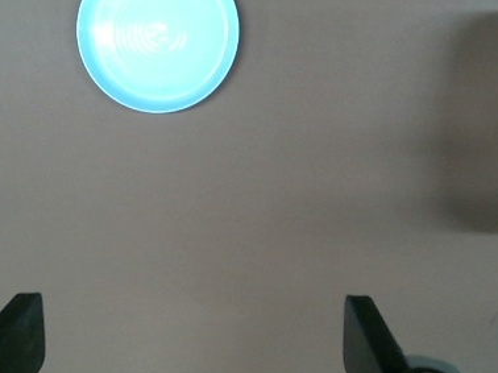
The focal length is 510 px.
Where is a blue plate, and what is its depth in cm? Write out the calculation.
Position in the image: (158, 19)
Endpoints: (78, 30), (237, 30)
Apparent size = 237 − 78 = 159 px
Physical size ≈ 18.2 cm
Distance = focal length × physical size ÷ apparent size = 510 × 18.2 ÷ 159 = 58.4 cm
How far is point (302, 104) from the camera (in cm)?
59.5
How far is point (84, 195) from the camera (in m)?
0.62
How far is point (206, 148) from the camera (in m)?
0.60
